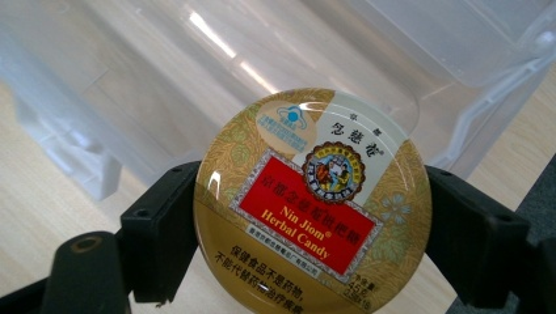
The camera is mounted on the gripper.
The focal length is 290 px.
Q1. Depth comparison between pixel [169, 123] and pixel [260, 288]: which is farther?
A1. pixel [169, 123]

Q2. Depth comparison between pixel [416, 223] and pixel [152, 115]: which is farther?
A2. pixel [152, 115]

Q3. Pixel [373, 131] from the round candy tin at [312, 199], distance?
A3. about 2.5 centimeters

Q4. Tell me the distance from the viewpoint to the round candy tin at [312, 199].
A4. about 7.9 centimeters

